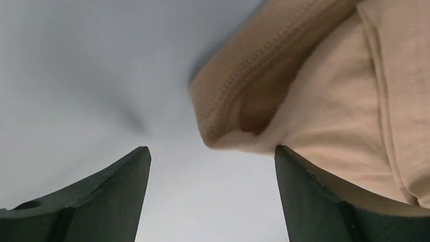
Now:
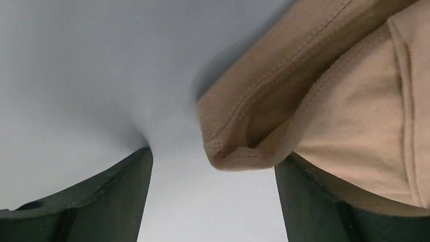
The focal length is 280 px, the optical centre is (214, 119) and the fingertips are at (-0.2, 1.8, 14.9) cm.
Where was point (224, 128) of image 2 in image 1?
[215, 108]
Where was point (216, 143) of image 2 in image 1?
[210, 122]
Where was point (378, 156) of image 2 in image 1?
[361, 139]
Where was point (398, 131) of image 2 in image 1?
[375, 111]
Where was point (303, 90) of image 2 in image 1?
[290, 76]
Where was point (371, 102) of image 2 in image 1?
[350, 84]
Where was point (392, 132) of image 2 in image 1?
[371, 112]
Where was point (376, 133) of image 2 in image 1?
[357, 115]
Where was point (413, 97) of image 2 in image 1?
[385, 76]
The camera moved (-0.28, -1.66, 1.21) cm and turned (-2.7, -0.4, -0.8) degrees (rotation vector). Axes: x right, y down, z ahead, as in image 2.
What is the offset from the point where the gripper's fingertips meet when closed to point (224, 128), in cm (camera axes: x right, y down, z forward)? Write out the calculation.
In image 1: (215, 108)
Lens distortion: small
With the camera's turn undone = (215, 108) rotated by (2.7, 0.4, 0.8) degrees = (217, 95)
Disparity in y = 95 - 128 = -33 px
Pixels from centre = 95 - 119 = -24 px
Depth = (focal length · move down - pixels from centre · move ahead) / disparity = (280 · (-1.66) - (-24) · 1.21) / (-33) = (-464.8 - (-29.04)) / (-33) = -435.76 / (-33) = 13.2 cm
Right of the camera = (x - centre x) · depth / focal length = (224 - 214) · 13.2 / 280 = 0.5 cm
Down from the camera = (y - centre y) · depth / focal length = (128 - 119) · 13.2 / 280 = 0.4 cm
From the fingertips = (right, down, depth) - fingertips = (0.5, 0.4, 13.2) - (-0.2, 1.8, 14.9) = (0.7, -1.4, -1.7) cm
Between the fingers? no
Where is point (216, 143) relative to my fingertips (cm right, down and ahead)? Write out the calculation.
In image 1: (210, 122)
Lens distortion: small
With the camera's turn undone = (210, 122) rotated by (2.7, 0.4, 0.8) degrees = (212, 109)
Disparity in y = 109 - 143 = -34 px
Pixels from centre = 109 - 119 = -10 px
Depth = (focal length · move down - pixels from centre · move ahead) / disparity = (280 · (-1.66) - (-10) · 1.21) / (-34) = (-464.8 - (-12.1)) / (-34) = -452.7 / (-34) = 13.3 cm
Right of the camera = (x - centre x) · depth / focal length = (216 - 214) · 13.3 / 280 = 0.1 cm
Down from the camera = (y - centre y) · depth / focal length = (143 - 119) · 13.3 / 280 = 1.1 cm
From the fingertips = (right, down, depth) - fingertips = (0.1, 1.1, 13.3) - (-0.2, 1.8, 14.9) = (0.3, -0.7, -1.6) cm
Between the fingers? maybe
